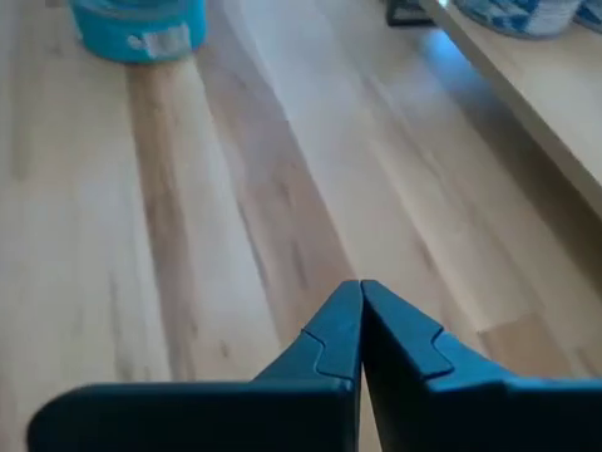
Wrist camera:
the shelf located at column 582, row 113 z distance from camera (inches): 8.6
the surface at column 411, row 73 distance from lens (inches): 11.7
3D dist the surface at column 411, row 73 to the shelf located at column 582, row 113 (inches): 4.7
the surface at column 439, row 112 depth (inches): 10.8
